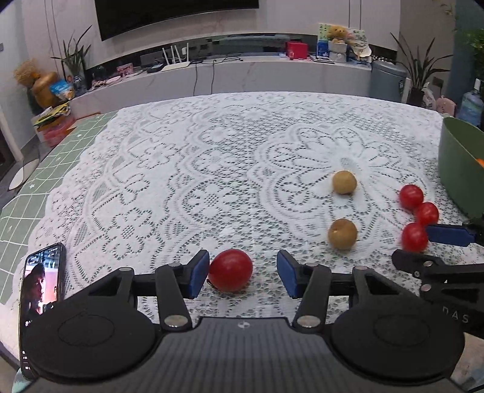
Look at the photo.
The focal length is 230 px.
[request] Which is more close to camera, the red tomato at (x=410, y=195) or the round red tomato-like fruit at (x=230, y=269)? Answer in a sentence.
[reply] The nearer one is the round red tomato-like fruit.
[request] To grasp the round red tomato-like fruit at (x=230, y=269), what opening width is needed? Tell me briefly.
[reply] 1.1 inches or so.
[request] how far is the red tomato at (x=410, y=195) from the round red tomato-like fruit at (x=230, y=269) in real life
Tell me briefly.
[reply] roughly 8.0 inches
